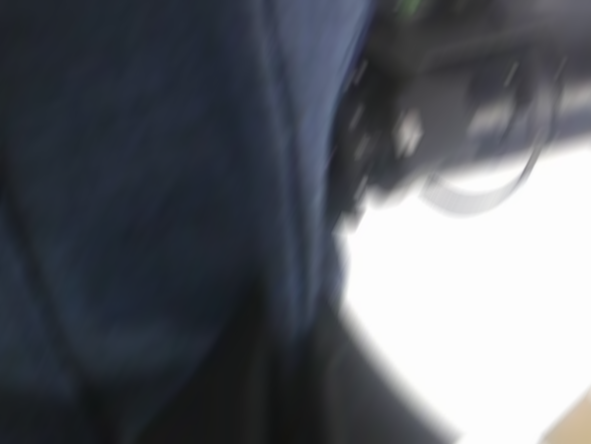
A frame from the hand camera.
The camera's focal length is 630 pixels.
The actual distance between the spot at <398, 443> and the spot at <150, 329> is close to 63 mm.
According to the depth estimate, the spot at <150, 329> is 123 mm from the camera.
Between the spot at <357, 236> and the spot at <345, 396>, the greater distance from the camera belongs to the spot at <357, 236>.
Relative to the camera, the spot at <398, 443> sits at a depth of 74 mm.
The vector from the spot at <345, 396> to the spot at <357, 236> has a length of 273 mm.
